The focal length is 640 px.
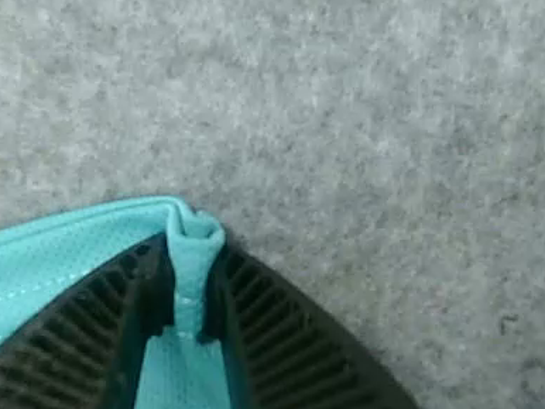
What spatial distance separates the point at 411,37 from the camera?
0.12 metres

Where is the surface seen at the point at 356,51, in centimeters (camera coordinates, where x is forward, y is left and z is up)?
(11.9, -1.5, 2.8)

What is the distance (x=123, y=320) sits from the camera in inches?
4.02

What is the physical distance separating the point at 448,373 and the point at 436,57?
0.06m

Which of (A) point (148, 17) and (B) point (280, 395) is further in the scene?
(A) point (148, 17)

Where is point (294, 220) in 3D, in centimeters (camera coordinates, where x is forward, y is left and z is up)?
(12.2, -0.4, -0.3)

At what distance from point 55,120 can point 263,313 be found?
0.172 ft

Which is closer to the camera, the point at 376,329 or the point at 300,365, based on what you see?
the point at 300,365

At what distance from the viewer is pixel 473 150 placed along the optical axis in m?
0.12

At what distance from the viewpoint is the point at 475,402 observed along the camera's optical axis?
127 mm

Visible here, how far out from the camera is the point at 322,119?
12.0 cm

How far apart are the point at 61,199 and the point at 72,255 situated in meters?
0.01

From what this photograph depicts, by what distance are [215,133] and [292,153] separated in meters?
0.01

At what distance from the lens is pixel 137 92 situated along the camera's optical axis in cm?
11.7

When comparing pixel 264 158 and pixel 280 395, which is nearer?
pixel 280 395

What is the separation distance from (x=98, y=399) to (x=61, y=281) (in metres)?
0.04

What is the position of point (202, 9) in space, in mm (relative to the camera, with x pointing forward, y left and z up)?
(116, 13, 36)

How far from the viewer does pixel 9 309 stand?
0.12 metres

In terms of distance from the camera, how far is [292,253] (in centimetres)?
12.2

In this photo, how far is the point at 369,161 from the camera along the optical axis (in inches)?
4.76
